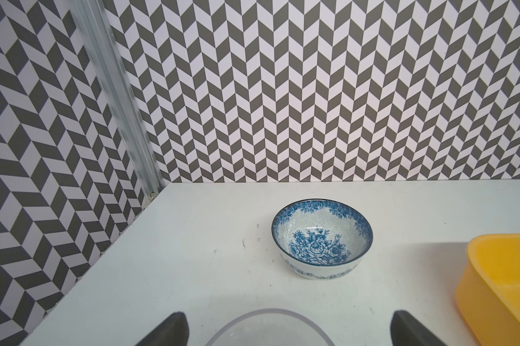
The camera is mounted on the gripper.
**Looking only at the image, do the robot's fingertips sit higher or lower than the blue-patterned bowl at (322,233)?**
Lower.

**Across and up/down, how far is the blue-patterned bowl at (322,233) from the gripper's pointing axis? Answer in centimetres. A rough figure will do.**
Right by 8 centimetres and down by 11 centimetres.

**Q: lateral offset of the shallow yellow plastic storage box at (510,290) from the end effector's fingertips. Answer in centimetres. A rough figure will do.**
Right by 26 centimetres.

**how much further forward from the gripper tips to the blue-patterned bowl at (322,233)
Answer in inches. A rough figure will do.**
7 inches.

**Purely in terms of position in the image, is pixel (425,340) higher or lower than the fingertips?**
Lower.

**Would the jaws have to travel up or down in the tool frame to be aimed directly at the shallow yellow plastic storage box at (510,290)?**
Down.

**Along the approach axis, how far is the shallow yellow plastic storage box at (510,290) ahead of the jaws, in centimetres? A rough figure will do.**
10 centimetres.

